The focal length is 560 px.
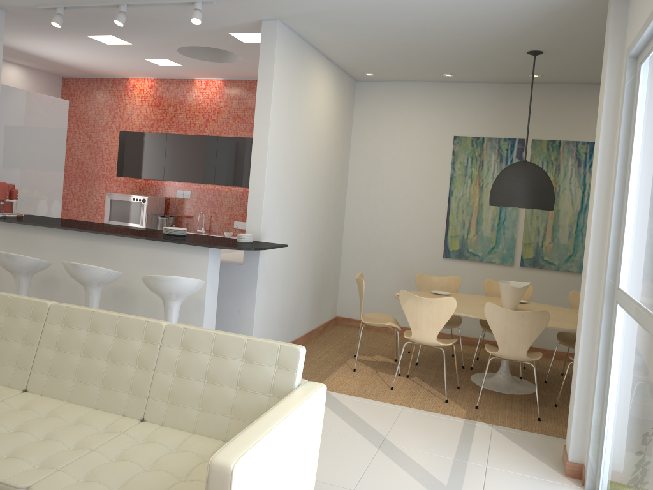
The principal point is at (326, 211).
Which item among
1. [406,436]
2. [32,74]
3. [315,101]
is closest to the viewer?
[406,436]

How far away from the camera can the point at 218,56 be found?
6.97 m

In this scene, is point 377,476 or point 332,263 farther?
point 332,263

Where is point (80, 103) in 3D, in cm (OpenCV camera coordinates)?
(-385, -169, 882)

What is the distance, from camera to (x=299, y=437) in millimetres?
2502

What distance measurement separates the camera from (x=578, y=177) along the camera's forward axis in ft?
21.2

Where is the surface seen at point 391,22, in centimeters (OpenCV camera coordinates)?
(56, -162, 485)

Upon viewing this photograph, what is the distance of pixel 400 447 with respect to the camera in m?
3.85

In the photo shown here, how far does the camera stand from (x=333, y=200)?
6912mm

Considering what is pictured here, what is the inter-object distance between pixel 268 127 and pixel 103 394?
2.76 metres

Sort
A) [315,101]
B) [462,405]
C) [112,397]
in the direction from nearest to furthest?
[112,397] < [462,405] < [315,101]

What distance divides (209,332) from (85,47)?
5162mm

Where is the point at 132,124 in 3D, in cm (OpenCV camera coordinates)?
(-292, -132, 850)

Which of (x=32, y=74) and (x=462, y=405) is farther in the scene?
(x=32, y=74)

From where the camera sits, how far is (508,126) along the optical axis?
6733 millimetres

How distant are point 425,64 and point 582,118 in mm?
1945

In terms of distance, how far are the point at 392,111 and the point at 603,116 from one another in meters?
3.80

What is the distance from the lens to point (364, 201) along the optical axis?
731cm

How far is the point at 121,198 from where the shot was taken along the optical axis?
799 cm

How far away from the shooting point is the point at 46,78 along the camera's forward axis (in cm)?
866

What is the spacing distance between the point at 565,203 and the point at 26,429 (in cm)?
578

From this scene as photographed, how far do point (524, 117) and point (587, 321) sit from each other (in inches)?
143

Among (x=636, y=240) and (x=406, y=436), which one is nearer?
(x=636, y=240)
